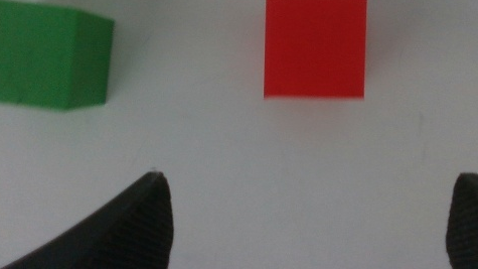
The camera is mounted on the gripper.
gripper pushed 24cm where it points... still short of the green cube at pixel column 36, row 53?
no
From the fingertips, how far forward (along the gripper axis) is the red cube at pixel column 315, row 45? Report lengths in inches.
Looks like 4.4in.
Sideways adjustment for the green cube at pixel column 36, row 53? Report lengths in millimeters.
I'd say 127mm left.
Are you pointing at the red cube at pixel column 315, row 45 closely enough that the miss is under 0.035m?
yes
